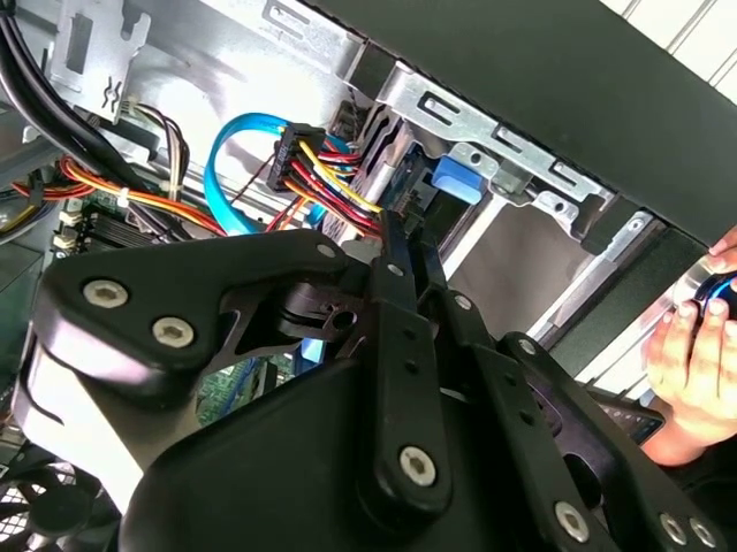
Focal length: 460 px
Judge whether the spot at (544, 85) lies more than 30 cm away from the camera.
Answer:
no
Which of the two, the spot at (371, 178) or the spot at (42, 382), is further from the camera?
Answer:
the spot at (371, 178)
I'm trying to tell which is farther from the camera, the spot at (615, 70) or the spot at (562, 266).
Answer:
the spot at (562, 266)
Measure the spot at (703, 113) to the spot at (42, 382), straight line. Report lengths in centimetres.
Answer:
17.0 cm
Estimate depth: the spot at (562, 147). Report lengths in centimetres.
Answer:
13.2 cm
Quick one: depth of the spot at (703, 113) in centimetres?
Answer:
12.7 cm
